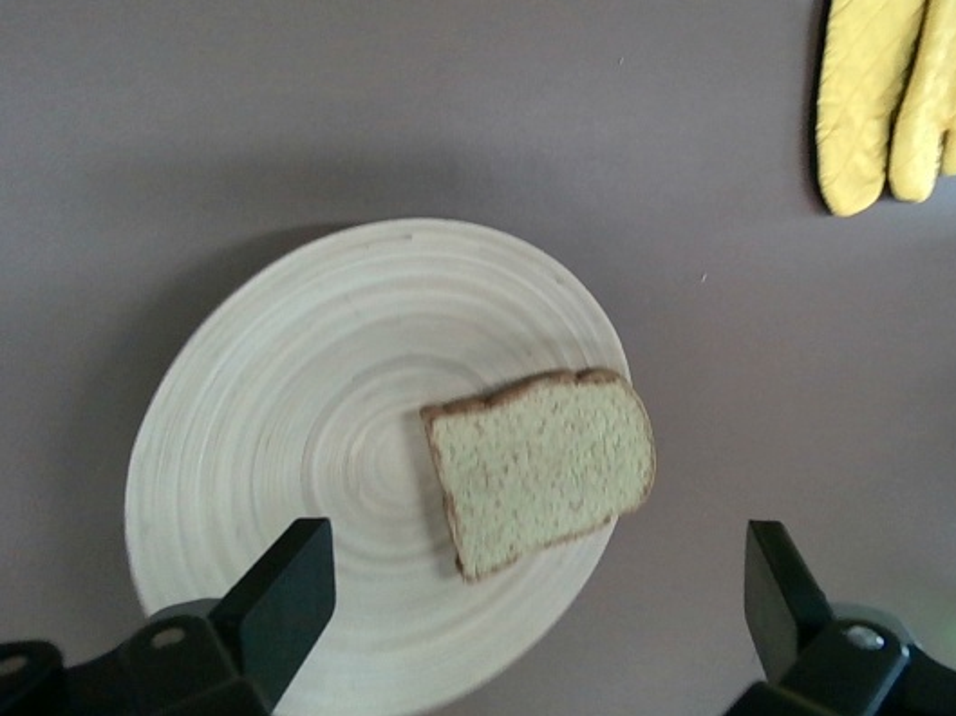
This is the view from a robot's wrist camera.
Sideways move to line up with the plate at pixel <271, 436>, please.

I need to move sideways to line up with the plate at pixel <271, 436>, and the move is 16.1 cm to the left.

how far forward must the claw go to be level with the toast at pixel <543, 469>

Depth-wise, along the approach, the toast at pixel <543, 469> lies in front of the fingers by 28.7 cm.

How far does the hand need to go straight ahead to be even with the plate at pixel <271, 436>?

To be level with the plate at pixel <271, 436>, the gripper must still advance 21.4 cm.

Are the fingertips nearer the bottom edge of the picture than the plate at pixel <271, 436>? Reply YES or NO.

YES.

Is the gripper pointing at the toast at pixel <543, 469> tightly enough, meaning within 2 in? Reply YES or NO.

NO

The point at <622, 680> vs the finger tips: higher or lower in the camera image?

The point at <622, 680> is lower in the camera image.

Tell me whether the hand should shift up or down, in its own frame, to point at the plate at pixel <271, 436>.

To aim directly at the plate at pixel <271, 436>, the end effector must shift, in its own frame, down.

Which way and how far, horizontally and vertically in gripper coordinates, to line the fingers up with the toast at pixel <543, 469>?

In the gripper's own frame, pointing the fingers straight at the toast at pixel <543, 469> calls for a shift of 1.7 cm to the left and 7.5 cm down.

